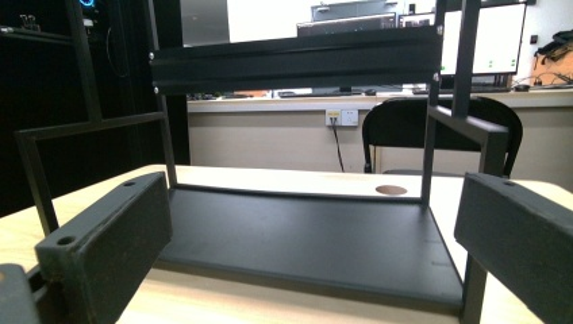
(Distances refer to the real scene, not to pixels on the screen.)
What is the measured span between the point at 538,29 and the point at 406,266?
3.958 meters

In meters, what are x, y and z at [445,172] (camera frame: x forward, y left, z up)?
(1.486, -0.811, -0.046)

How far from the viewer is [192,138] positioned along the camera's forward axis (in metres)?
1.943

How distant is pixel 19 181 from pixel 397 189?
4.606 feet

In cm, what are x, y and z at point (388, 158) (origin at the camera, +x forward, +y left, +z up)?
(156.3, -54.8, 2.3)

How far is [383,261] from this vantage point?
274 millimetres

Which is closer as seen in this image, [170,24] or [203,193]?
[203,193]

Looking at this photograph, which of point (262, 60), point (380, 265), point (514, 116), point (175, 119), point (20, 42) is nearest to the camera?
point (380, 265)

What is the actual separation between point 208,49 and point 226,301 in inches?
12.14

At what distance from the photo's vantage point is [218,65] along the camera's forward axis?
0.391m

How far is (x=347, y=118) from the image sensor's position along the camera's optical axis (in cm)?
159.7

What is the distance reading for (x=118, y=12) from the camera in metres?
1.430

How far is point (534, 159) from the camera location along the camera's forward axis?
1391 mm

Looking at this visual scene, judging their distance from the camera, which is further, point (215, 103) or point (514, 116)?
point (215, 103)

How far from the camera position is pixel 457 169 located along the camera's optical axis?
1.468m

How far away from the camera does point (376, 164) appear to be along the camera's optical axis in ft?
5.236

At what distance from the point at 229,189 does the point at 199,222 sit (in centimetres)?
9.6
